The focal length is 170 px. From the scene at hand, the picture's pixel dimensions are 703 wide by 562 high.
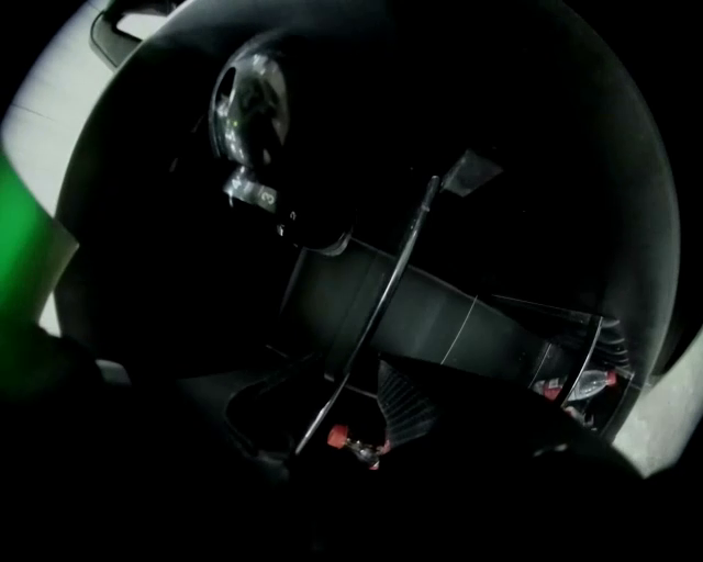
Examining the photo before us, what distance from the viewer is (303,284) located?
0.305 m

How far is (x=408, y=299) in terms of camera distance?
0.918ft

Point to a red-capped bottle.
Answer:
(342,440)

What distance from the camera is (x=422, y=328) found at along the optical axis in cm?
27.8

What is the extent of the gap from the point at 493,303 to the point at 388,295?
0.977 ft

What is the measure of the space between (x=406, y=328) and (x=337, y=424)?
188 mm

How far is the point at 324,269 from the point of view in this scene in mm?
300

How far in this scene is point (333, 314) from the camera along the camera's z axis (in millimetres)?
302

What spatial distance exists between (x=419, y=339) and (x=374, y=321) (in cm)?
23.7

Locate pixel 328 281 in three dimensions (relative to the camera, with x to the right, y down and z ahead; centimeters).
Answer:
(-4.1, 0.9, 30.1)

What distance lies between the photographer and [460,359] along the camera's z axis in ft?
0.880

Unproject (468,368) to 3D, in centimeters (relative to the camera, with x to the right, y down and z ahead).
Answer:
(23.5, 18.5, 26.7)

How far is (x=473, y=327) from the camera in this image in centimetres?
26.6

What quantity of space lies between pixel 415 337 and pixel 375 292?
0.112m

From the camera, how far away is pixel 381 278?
0.287 metres

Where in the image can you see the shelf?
(386, 296)
